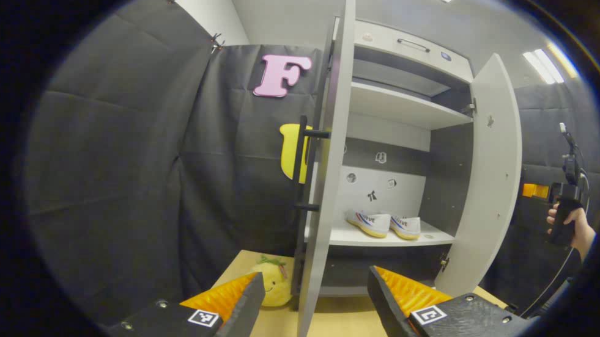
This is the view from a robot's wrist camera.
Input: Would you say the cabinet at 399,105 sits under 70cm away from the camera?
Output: yep
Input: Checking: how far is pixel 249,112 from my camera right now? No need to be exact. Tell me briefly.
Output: Its depth is about 97cm.
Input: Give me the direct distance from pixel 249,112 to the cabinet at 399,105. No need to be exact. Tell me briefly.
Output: 73cm
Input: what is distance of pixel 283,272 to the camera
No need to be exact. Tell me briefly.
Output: 62cm or so.
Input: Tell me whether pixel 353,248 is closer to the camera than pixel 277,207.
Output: yep
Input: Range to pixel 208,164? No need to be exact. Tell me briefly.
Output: Its depth is about 93cm.
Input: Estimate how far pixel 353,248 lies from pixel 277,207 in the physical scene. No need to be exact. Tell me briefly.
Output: Estimated: 44cm.
